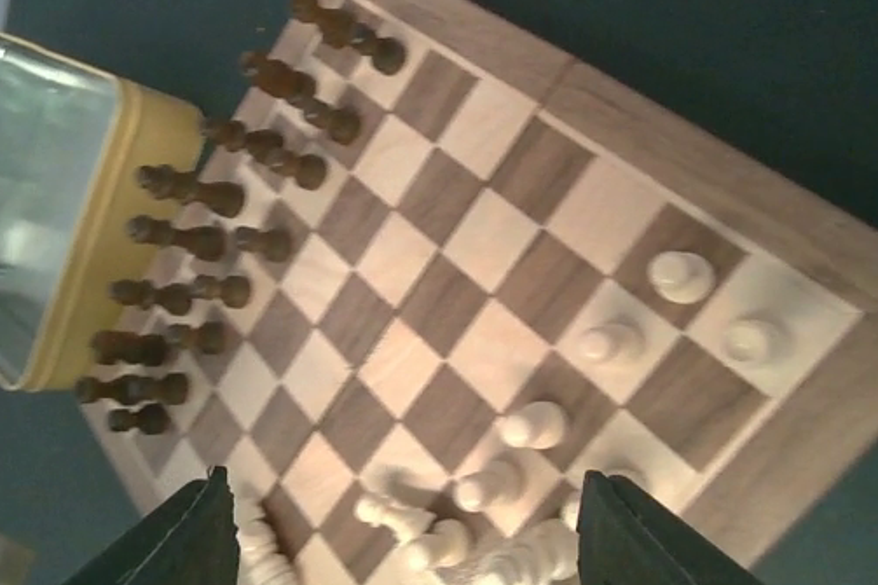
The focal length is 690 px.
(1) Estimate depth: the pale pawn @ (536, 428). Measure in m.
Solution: roughly 0.216 m
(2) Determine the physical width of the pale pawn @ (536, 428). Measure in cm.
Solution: roughly 1.5 cm
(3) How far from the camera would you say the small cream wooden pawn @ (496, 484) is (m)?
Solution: roughly 0.225 m
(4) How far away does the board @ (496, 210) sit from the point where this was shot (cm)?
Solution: roughly 25.2 cm
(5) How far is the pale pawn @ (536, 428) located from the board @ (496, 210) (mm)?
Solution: roughly 81 mm
